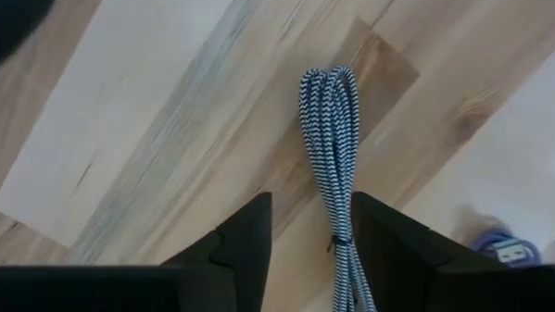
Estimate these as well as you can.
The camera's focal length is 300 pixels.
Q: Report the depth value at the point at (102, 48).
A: I'd say 13.4 centimetres.
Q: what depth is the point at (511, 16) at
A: Approximately 13.0 centimetres.
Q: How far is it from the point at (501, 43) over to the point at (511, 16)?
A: Approximately 1.1 centimetres.
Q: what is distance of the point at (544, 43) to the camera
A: Roughly 13.4 centimetres.
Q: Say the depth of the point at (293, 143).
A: It's about 14.9 centimetres away.
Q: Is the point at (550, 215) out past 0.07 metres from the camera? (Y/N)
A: Y
